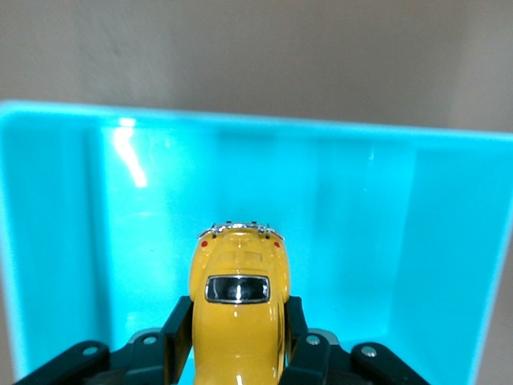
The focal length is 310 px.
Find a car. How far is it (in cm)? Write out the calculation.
Position in the image: (239, 280)
Opposite edges: (193, 303), (284, 303)
Apparent size = 284 - 193 = 91 px
Physical size ~ 4.0 cm
Distance = focal length * physical size / apparent size = 310 * 4.0 / 91 = 13.6 cm
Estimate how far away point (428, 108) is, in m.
0.300
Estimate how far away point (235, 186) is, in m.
0.274
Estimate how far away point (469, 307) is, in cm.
26.3
